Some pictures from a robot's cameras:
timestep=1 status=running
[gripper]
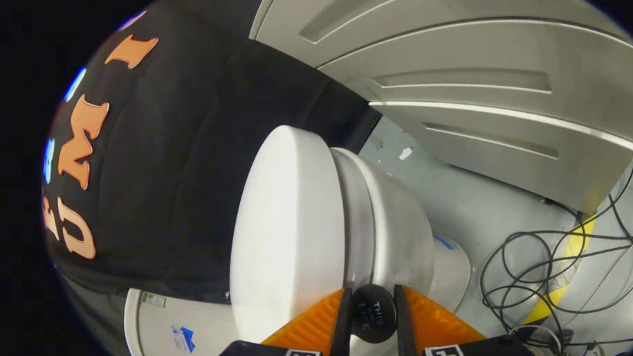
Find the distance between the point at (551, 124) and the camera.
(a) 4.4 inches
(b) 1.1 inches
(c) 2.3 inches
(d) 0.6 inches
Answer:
a
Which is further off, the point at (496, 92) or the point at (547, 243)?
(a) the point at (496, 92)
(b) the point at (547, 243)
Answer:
b
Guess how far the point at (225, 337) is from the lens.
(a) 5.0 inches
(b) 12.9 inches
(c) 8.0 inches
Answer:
b
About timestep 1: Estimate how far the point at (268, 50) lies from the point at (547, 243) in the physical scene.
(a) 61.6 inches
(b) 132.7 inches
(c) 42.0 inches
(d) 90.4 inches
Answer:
c
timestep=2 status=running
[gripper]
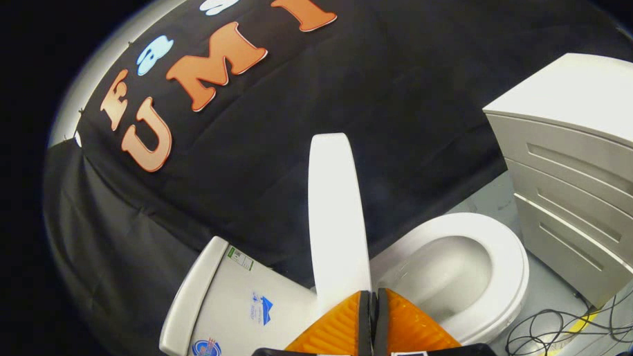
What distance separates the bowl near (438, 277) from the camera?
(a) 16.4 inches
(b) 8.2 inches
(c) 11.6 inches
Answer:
a
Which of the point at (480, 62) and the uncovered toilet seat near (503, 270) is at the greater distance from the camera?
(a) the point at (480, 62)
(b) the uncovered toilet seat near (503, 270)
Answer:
a
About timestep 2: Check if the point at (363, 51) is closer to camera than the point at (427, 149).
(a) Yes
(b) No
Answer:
a
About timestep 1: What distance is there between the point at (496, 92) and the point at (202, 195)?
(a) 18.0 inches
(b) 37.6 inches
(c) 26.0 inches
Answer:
b
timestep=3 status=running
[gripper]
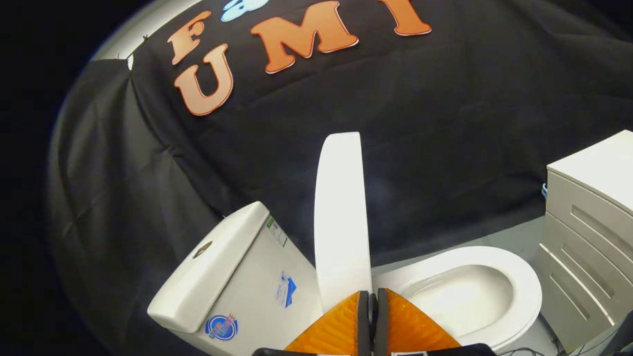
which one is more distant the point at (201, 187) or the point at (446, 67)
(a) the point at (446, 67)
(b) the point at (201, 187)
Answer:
b
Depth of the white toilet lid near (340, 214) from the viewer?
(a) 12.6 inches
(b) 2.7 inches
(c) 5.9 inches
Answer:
c
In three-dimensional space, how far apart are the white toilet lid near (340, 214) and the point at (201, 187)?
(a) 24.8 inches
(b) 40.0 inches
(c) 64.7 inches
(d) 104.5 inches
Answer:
b
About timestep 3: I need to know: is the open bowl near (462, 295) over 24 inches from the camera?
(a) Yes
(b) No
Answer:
b
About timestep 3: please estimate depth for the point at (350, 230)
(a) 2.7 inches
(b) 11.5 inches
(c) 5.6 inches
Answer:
c
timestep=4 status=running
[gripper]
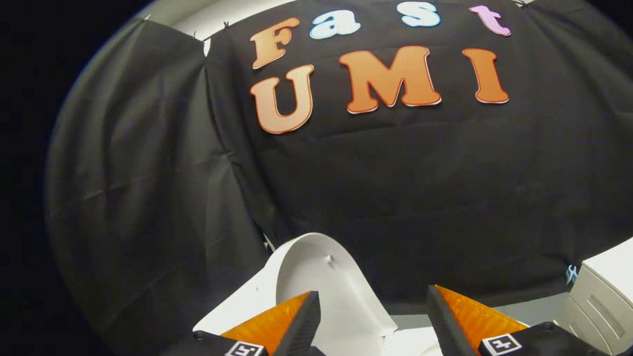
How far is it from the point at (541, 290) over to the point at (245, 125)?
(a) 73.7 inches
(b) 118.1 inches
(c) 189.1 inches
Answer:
a
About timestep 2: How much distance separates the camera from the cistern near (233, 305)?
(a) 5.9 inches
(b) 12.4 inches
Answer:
b
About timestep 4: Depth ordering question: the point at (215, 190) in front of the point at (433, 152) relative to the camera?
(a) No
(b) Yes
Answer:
a
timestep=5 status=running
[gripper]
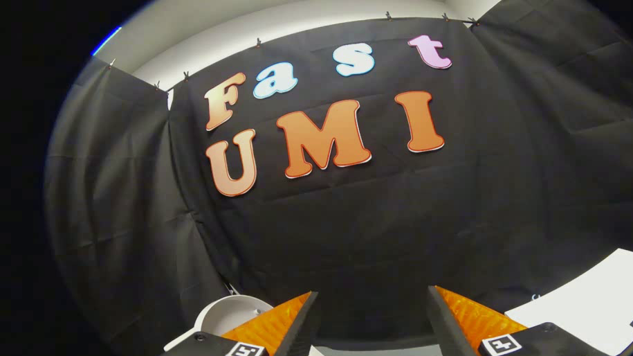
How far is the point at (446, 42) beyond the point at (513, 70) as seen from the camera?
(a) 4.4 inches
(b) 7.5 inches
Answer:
b
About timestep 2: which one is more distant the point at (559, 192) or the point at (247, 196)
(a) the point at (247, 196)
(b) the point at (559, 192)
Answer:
a
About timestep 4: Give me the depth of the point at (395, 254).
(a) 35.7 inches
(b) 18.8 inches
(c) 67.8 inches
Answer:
a
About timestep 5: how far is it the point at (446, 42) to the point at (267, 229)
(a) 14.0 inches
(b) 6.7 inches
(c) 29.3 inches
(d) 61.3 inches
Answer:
d
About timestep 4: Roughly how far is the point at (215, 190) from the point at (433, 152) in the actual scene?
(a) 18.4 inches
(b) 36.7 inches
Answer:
b
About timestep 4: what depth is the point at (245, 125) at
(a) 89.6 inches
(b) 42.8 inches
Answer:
b
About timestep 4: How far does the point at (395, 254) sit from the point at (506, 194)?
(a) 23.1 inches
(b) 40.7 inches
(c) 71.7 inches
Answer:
a
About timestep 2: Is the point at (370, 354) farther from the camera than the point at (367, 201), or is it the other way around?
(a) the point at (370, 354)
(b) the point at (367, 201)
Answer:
b
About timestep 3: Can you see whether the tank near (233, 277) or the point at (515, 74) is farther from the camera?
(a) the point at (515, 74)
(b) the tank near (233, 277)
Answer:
a
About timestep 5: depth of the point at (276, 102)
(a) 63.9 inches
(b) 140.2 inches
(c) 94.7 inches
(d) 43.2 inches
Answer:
d
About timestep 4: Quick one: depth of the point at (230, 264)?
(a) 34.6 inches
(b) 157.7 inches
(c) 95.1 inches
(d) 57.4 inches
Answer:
a
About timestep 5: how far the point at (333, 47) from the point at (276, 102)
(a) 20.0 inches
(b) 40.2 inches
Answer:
a
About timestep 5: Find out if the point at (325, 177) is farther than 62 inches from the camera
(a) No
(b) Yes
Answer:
a
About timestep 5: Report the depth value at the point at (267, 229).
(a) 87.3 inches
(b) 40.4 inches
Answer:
b
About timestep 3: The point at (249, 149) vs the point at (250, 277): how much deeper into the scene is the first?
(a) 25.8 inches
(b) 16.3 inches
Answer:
a
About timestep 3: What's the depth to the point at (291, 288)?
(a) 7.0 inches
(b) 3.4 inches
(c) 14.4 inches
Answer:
c
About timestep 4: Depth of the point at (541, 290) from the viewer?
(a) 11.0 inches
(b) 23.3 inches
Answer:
b
